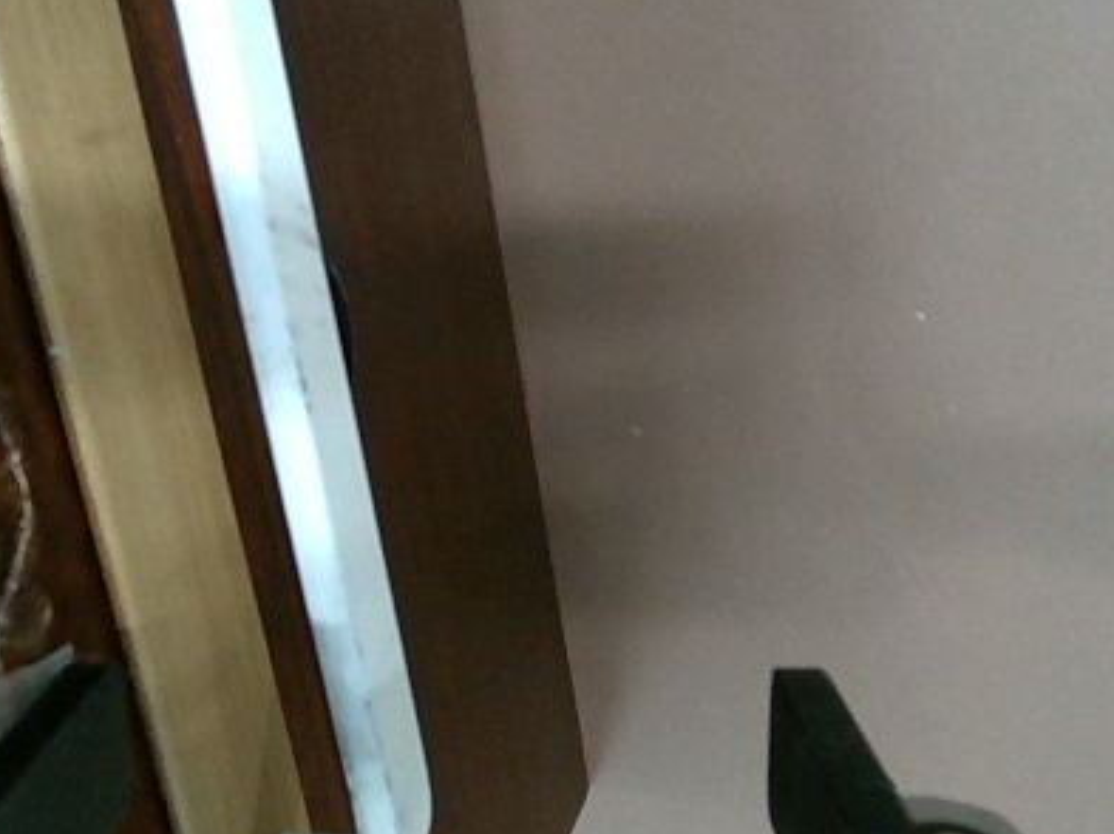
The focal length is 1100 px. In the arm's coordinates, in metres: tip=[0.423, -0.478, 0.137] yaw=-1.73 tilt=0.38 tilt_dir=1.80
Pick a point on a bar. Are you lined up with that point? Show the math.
Bar: at (296, 375)
Where the gripper would land: (666, 425)
Gap right in the image ≈ -0.015 m
Gap up in the image ≈ 0.057 m
Image right, in the arm's axes = (cos(yaw), sin(yaw)) = (cos(-1.73), sin(-1.73)) = (-0.159, -0.987)
Image up, in the arm's axes = (-sin(yaw), cos(yaw)) = (0.987, -0.159)
Move = gap right · image right + gap up · image up = -0.015 · (-0.159, -0.987) + 0.057 · (0.987, -0.159) = (0.059, 0.006) m
New position = tip + move = (0.423, -0.478) + (0.059, 0.006) = (0.482, -0.472) m
Length of the move = √(0.059² + 0.006²) = 0.059 m
Lined up (within 0.02 m)? 0.059 ≥ 0.02, so no
